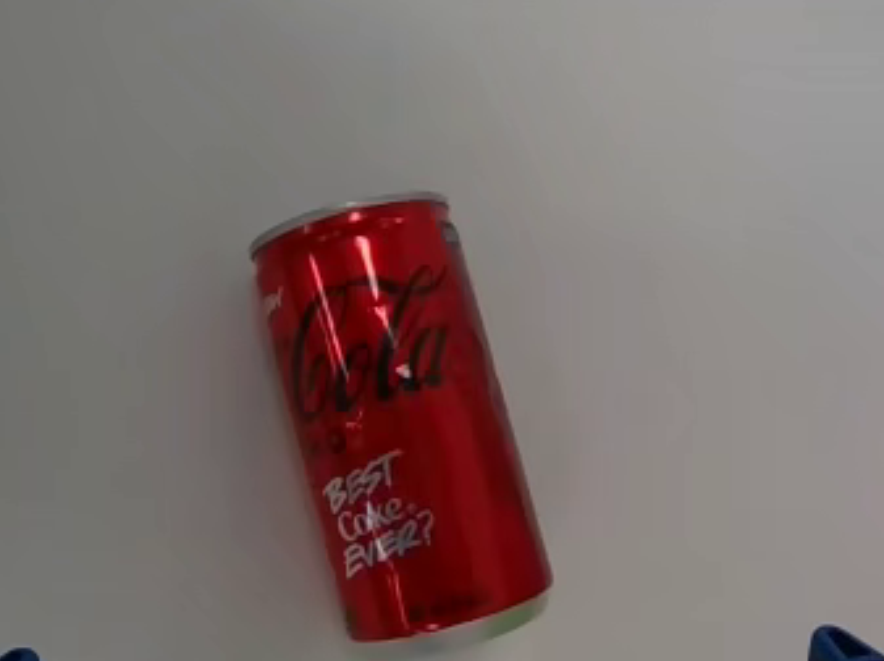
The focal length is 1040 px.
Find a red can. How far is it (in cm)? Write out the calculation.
Position in the image: (418, 489)
Endpoints: (302, 451), (502, 396)
Size in pixels = √((502 - 302)² + (451 - 396)²) = 207 px
Actual size ≈ 4.9 cm
Distance = focal length × actual size / size in pixels = 1040 × 4.9 / 207 = 24.6 cm
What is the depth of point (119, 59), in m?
0.274
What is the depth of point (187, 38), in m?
0.281
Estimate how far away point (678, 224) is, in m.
0.327
